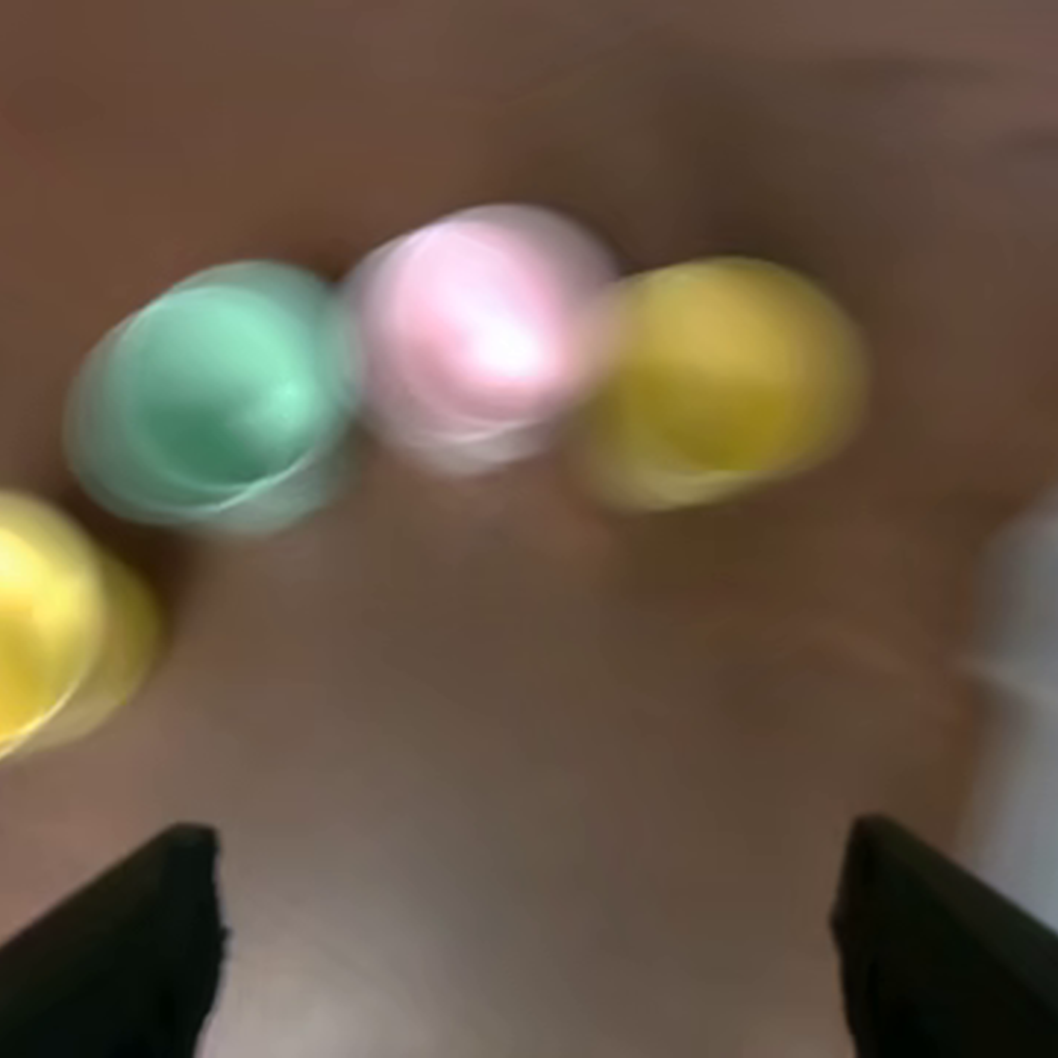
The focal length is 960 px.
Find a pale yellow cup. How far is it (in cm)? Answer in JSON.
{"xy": [733, 392], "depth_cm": 31.0}
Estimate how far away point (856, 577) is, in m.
0.379
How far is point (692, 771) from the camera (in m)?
0.364
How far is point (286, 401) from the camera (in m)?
0.332
